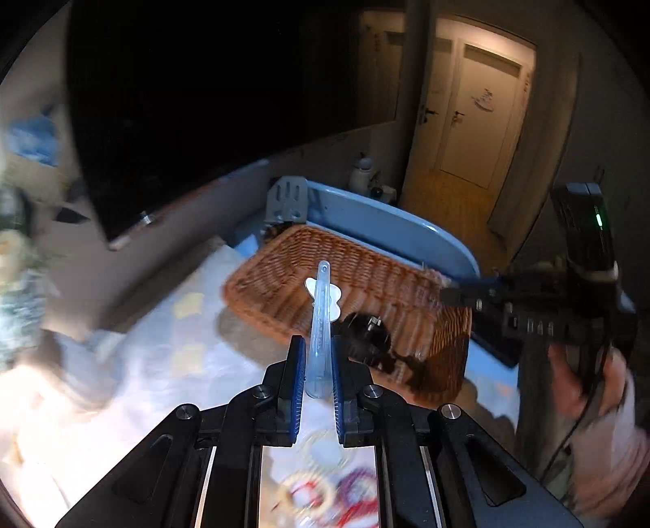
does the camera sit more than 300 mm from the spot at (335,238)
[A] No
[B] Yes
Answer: [B]
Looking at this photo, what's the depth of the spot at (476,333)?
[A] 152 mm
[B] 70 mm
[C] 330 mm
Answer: [C]
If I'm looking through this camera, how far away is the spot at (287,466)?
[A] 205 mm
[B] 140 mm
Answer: [A]
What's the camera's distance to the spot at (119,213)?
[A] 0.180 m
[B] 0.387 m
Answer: [A]
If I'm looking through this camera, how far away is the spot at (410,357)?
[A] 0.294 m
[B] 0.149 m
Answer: [A]
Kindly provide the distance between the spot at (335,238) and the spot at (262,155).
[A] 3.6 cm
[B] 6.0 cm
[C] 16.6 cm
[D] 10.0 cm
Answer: [C]
